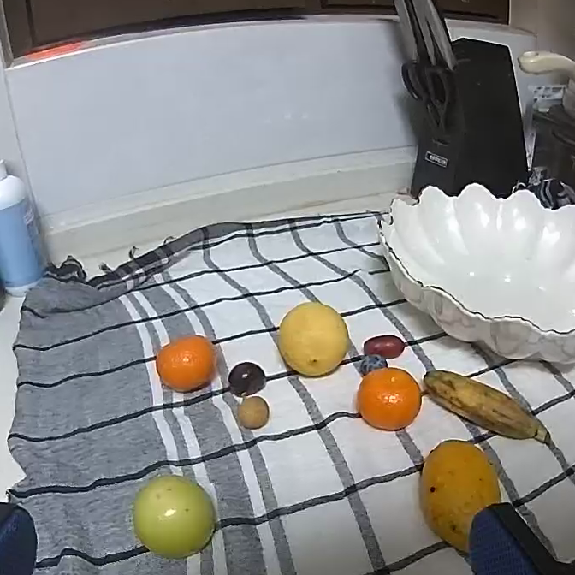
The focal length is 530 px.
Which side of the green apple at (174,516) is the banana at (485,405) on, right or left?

right

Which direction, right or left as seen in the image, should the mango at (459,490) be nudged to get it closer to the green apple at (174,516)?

left

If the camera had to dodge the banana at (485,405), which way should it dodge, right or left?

left

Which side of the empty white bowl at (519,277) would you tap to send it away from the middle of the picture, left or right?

left

